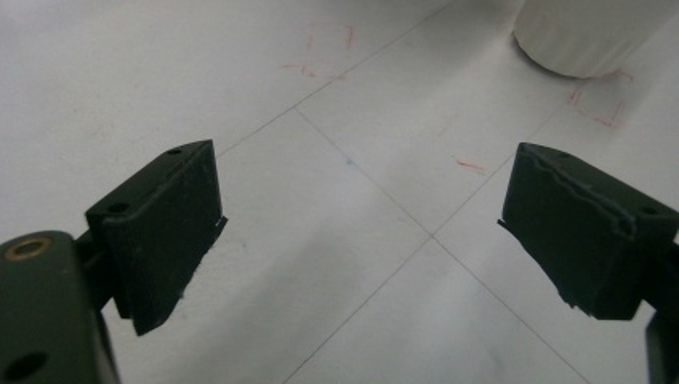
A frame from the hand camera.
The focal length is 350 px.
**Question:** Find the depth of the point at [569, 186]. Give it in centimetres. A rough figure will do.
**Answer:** Approx. 7 centimetres

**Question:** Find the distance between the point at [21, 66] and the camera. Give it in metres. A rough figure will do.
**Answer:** Approx. 0.18 metres

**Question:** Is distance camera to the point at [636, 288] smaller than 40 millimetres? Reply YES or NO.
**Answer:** NO

